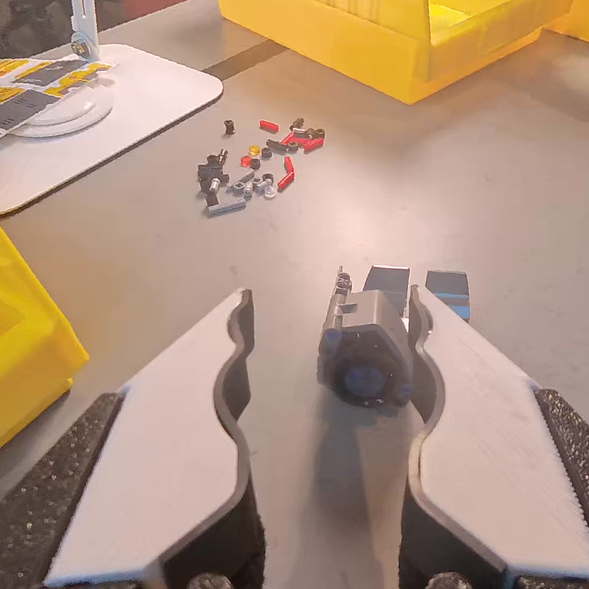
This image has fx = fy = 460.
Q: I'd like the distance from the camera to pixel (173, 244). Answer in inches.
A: 11.4 in from the camera.
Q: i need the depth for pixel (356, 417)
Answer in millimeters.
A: 199 mm.
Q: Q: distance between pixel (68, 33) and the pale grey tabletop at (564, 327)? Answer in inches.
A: Estimated: 91.8 in.
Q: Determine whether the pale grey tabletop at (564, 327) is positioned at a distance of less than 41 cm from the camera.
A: yes
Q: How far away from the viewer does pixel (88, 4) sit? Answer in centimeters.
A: About 41.1 cm.
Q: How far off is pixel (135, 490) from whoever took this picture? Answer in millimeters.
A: Its depth is about 73 mm.
